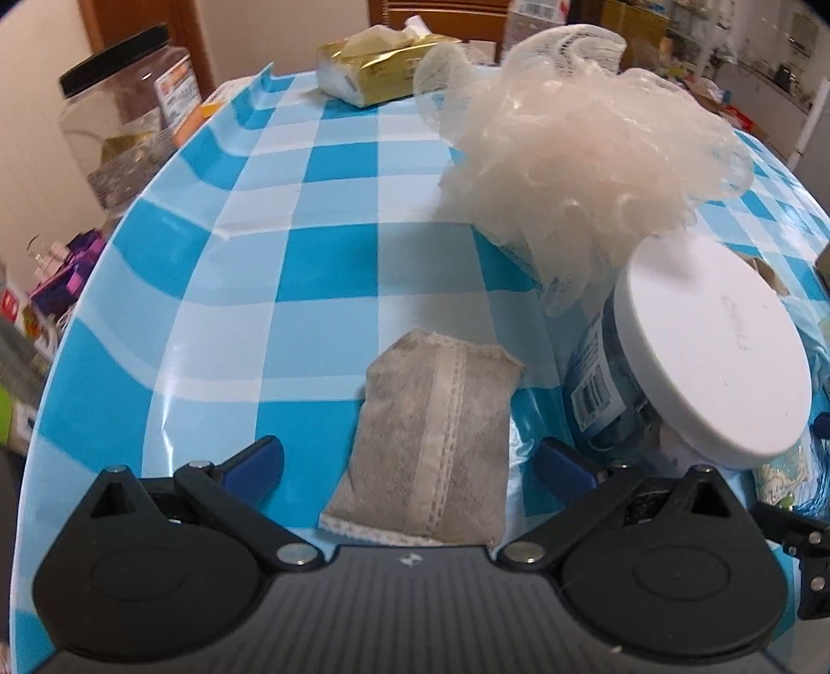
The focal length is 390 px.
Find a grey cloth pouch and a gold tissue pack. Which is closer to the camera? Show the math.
Grey cloth pouch: pixel (425, 478), depth: about 12.5 cm
Gold tissue pack: pixel (364, 69), depth: about 28.5 cm
Depths: 12.5 < 28.5
Closer to the camera: grey cloth pouch
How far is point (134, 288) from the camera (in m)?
0.156
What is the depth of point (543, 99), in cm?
11.4
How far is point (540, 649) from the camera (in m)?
0.037
